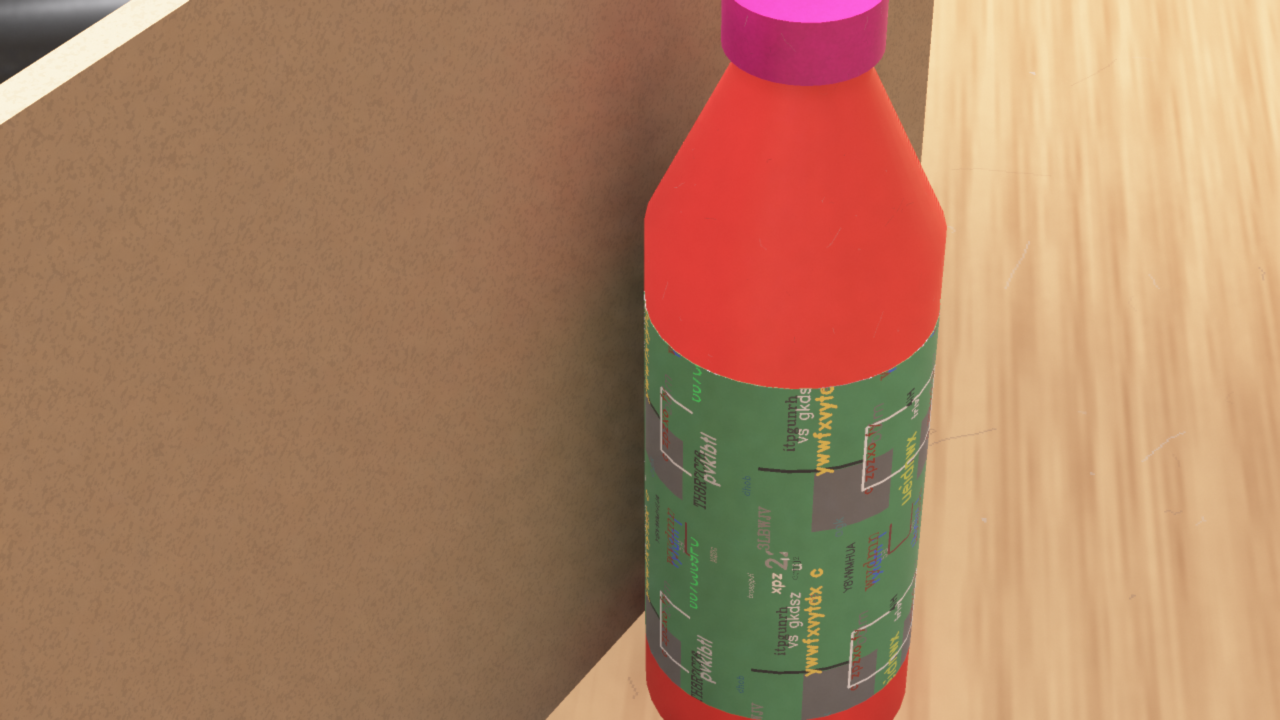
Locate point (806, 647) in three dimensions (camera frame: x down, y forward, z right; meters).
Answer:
(0.059, 0.515, 0.034)

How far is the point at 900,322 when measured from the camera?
47.2 centimetres

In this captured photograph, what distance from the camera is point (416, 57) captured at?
416 millimetres

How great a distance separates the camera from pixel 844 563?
1.651ft

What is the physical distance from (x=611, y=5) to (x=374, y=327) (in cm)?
7.9

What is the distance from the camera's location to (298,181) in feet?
1.308

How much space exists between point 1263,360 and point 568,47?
263 millimetres

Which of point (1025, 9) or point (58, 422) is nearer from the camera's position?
point (58, 422)

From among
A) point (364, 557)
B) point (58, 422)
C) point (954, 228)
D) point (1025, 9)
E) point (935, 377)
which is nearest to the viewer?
point (58, 422)

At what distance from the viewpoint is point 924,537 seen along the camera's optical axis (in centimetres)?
59.5

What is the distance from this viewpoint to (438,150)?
1.415 ft

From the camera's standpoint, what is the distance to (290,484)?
427 millimetres

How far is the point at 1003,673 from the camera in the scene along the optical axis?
0.560m

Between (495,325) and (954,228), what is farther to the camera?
(954,228)

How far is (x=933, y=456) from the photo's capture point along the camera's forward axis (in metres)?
0.618

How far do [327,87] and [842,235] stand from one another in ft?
0.355

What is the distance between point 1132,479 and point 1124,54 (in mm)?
196

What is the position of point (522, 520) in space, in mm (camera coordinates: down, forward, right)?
(32, 507, -24)

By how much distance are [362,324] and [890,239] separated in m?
0.101

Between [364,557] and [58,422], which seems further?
[364,557]

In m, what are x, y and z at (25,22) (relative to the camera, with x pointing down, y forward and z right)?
(-0.071, 0.531, -0.129)

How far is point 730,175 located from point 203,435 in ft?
0.374

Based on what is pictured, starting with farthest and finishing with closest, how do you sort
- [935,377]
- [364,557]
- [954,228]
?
1. [954,228]
2. [935,377]
3. [364,557]
